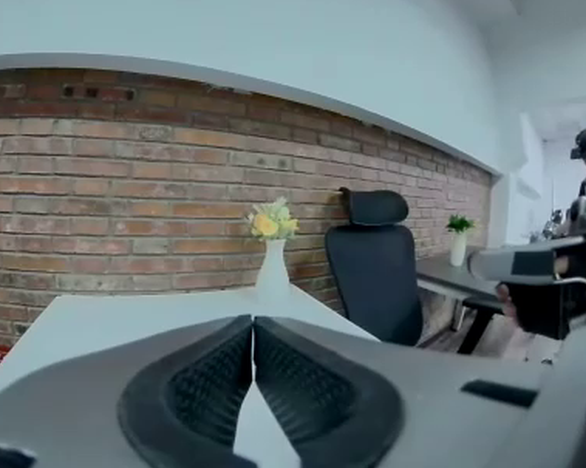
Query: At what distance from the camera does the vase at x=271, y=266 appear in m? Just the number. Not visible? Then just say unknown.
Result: 0.70
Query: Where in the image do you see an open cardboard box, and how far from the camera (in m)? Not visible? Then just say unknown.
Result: unknown
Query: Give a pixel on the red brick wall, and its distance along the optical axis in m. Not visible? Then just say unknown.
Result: x=65, y=193, 0.48 metres
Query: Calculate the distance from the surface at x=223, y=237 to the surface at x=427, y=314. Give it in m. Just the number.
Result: 1.66
